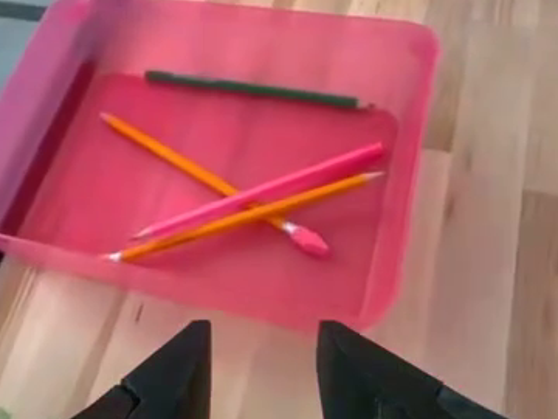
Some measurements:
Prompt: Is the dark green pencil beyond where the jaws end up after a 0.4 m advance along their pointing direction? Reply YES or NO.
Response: NO

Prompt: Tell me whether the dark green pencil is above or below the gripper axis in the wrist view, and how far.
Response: Up by 0.040 m

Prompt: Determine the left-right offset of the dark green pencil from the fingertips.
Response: Right by 0.063 m

